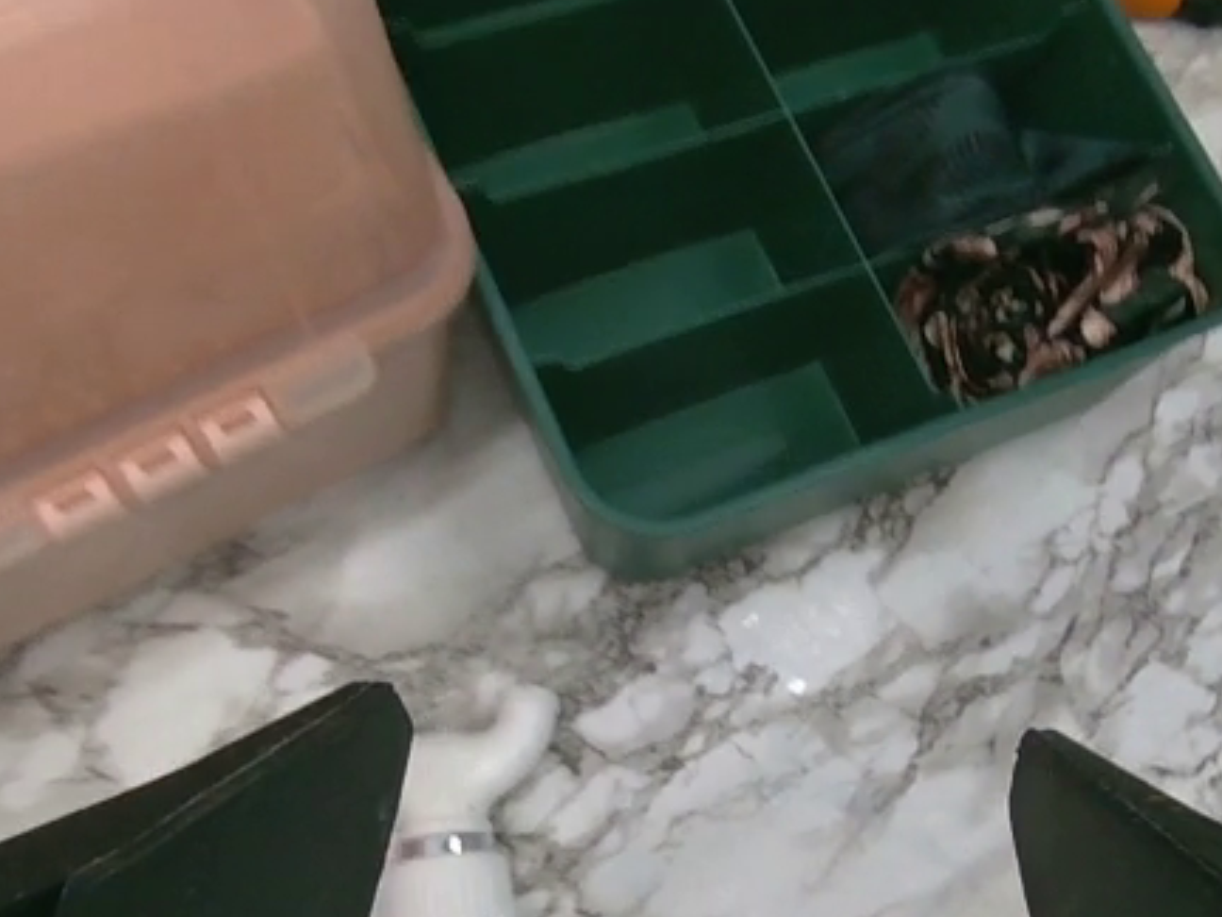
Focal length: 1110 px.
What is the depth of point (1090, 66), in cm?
37.9
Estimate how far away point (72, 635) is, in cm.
35.1
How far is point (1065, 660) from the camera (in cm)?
40.0
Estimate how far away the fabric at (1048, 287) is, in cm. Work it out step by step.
Physical size ≈ 5.1 cm
Edges: (1018, 215), (1079, 361)
Size in the image = √((1079 - 1018)² + (361 - 215)²) = 158 px
Depth = focal length × physical size / size in the image = 1110 × 5.1 / 158 = 35.8 cm
